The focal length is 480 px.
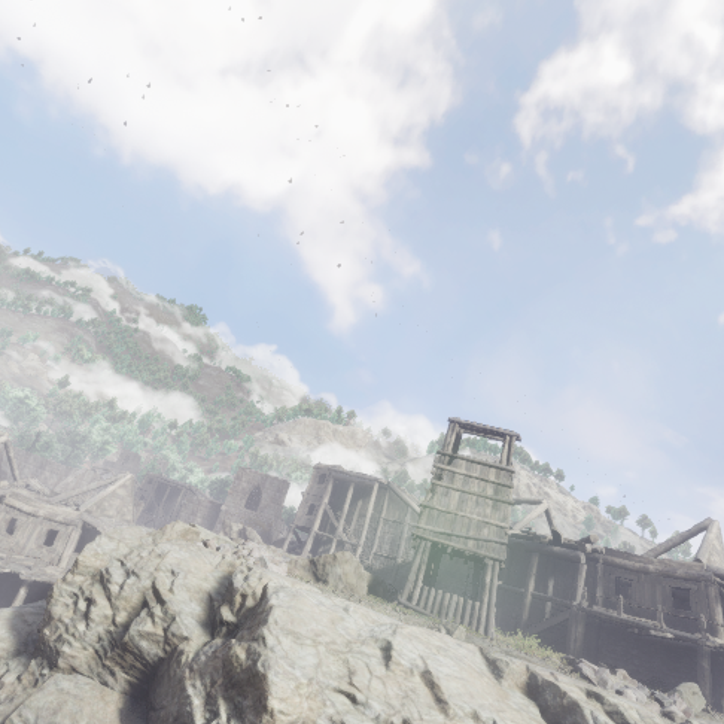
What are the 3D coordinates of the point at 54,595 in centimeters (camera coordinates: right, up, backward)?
(-924, -713, -1450)

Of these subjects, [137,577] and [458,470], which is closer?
[137,577]

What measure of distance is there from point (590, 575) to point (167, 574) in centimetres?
2037

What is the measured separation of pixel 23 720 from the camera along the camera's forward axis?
38.4 feet

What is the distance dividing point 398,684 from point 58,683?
29.9 ft

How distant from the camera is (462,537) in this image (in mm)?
19507

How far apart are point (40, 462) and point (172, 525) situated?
153 ft

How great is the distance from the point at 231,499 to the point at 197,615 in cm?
4267

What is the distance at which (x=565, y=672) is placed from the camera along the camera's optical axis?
14.3 m

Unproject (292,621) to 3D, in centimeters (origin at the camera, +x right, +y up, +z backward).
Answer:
(-167, -641, -1158)

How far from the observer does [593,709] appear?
11569 millimetres

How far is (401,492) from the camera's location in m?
41.4

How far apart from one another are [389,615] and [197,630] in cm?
597

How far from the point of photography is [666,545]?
24940mm

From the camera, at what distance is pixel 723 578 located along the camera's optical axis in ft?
67.7

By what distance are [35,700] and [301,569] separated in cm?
887

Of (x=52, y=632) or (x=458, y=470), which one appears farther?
(x=458, y=470)

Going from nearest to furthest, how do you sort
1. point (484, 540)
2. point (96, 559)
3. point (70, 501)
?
point (96, 559), point (484, 540), point (70, 501)

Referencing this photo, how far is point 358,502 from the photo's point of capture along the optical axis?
42.6 metres

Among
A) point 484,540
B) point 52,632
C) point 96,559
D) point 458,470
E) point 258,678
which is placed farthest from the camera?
point 458,470

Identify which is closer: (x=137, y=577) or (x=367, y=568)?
(x=137, y=577)

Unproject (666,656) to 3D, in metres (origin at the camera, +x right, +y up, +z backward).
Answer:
(13.27, -12.96, -20.39)

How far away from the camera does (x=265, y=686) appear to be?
10.0 meters
